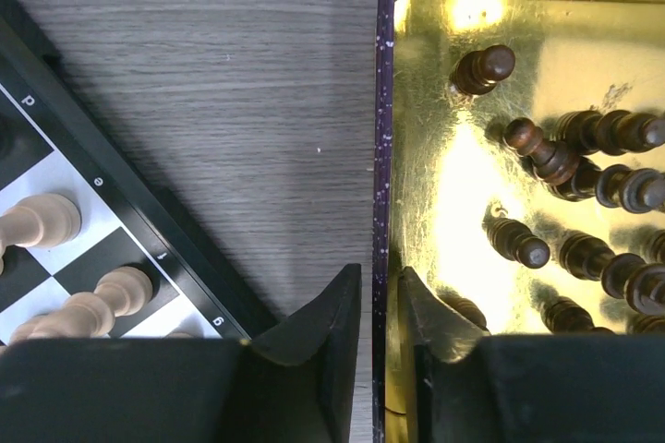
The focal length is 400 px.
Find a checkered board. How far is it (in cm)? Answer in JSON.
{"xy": [51, 161], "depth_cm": 13.2}
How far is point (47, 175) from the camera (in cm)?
13.3
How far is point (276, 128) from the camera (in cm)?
15.1
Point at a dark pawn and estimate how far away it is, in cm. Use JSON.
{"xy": [486, 66], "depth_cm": 11.9}
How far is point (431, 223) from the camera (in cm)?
15.7
